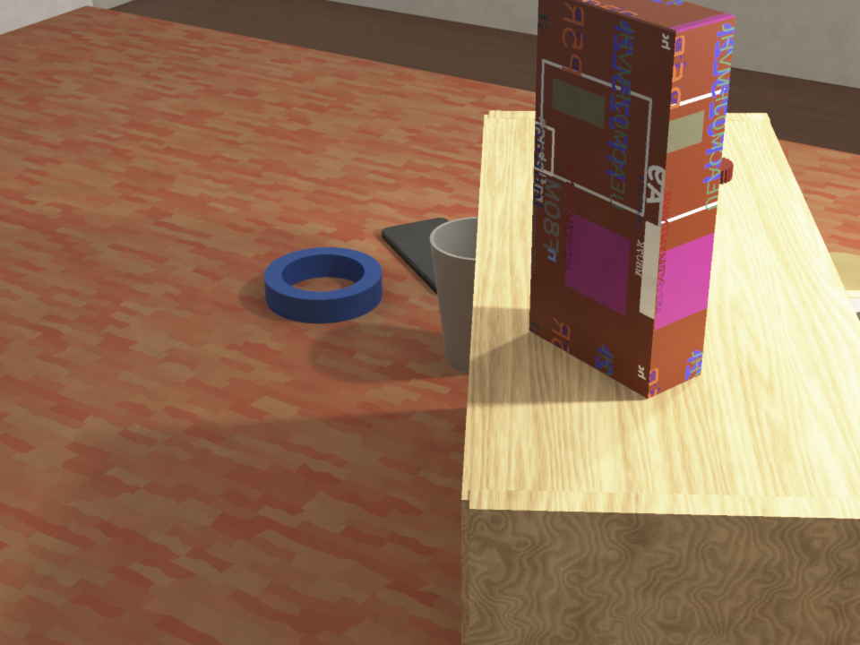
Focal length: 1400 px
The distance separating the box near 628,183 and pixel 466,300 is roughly fifty-one centimetres.
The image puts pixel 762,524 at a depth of fifty-seven centimetres.
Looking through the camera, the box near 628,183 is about sixty-two centimetres away.
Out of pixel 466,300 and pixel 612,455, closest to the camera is pixel 612,455.
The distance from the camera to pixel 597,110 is sixty-two centimetres.
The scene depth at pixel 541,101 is sixty-five centimetres.
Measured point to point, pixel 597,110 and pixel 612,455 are fifteen centimetres apart.
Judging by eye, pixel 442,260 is one hundred eleven centimetres from the camera.
